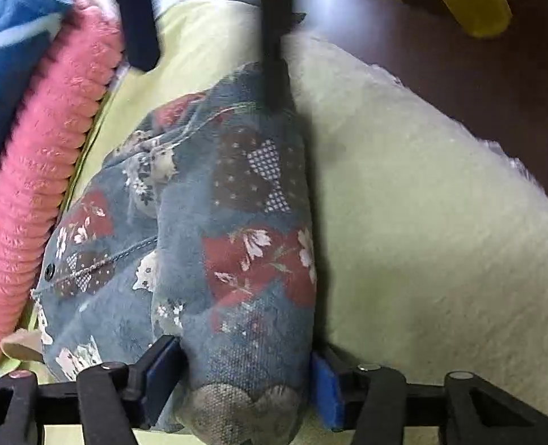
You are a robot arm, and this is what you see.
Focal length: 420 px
Is the point at x=47, y=132 nearer the camera than the point at x=210, y=174, or is it the reverse?
=> The point at x=210, y=174.
From where this photo was taken, how far away is the point at x=108, y=213? (Unit: mm)
=> Approximately 222 millimeters.
closest to cam between the point at x=118, y=333 and the point at x=221, y=294?
=> The point at x=221, y=294.
Give me the range from the camera to the point at x=454, y=99. (Unit: mm)
=> Approximately 544 millimeters.
What is the Euclidean distance between the point at x=122, y=411 and the point at x=118, y=333? (Unit: mm)
=> Approximately 116 millimeters.
